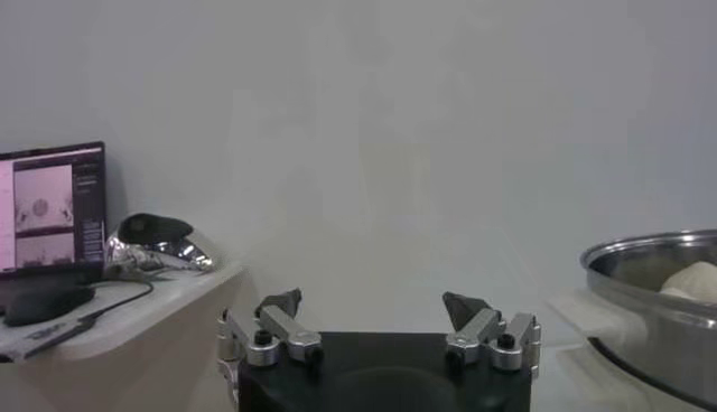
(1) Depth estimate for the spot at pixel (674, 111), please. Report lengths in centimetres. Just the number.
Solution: 59.4
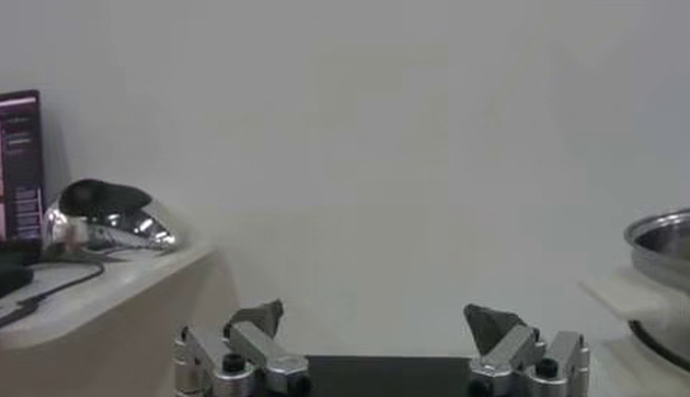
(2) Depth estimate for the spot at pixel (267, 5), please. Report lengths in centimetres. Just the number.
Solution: 69.2
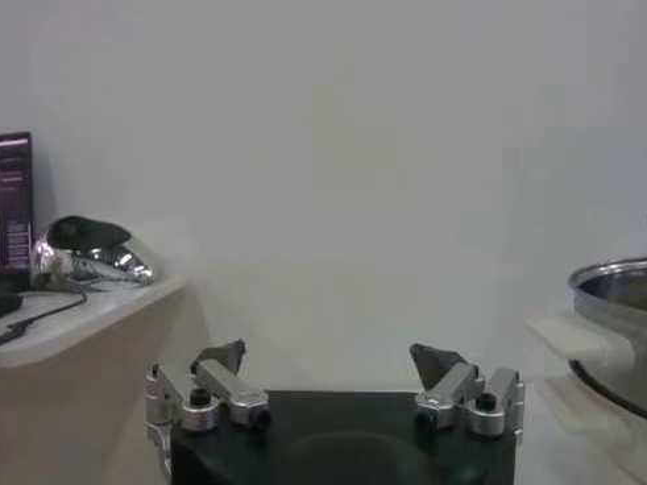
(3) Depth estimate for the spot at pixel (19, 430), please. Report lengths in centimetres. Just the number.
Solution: 81.4
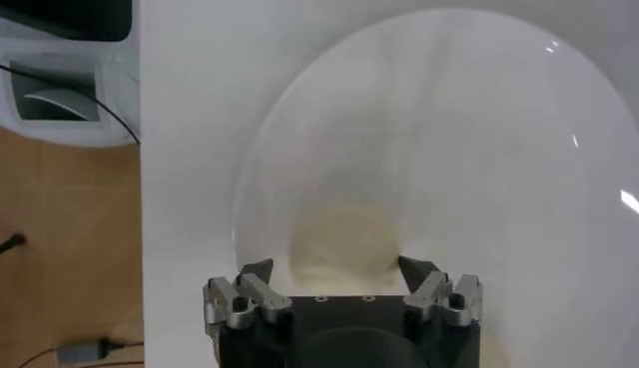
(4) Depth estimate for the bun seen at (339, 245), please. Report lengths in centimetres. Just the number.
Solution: 24.5
